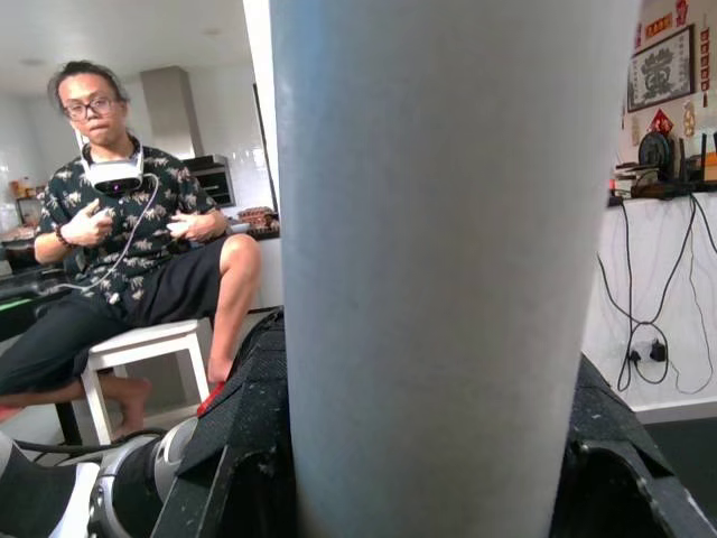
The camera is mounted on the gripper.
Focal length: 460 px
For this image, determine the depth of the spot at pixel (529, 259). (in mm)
51 mm

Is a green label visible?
no

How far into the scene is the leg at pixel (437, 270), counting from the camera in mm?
50 mm

